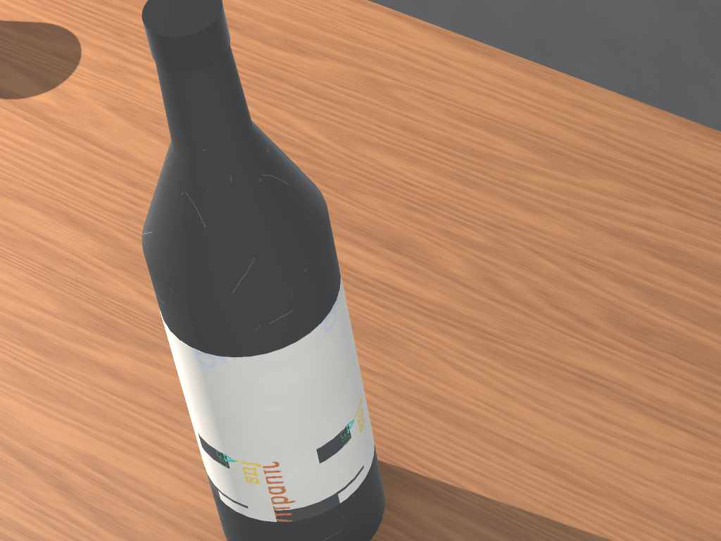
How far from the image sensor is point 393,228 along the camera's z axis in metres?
1.190

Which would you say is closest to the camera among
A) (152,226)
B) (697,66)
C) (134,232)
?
(152,226)

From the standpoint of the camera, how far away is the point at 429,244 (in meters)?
1.179

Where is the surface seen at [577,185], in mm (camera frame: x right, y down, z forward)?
(111, -43, 1193)

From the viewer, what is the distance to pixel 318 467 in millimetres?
1000

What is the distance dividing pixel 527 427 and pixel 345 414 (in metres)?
0.129

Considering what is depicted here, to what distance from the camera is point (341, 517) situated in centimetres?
103.1

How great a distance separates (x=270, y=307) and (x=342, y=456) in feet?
0.358

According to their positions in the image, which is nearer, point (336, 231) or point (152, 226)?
point (152, 226)

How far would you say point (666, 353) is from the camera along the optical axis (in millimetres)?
1110

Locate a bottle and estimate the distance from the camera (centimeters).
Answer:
[253,303], 91.9 centimeters

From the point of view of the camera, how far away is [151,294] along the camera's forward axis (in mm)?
1180

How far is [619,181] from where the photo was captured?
1.192 m

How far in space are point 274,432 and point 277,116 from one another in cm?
31.9

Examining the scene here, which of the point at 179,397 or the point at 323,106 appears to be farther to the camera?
the point at 323,106

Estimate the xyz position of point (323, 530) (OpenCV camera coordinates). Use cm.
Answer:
(-1.6, 11.4, 103.0)

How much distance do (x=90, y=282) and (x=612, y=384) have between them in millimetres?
275

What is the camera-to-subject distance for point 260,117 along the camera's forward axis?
1.259 meters
